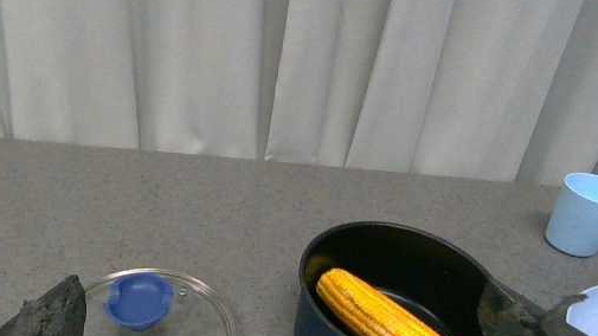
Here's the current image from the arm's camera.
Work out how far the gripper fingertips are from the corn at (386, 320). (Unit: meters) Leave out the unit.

0.31

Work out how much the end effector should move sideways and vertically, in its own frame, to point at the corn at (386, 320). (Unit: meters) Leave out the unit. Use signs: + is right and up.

[0.11, -0.20]

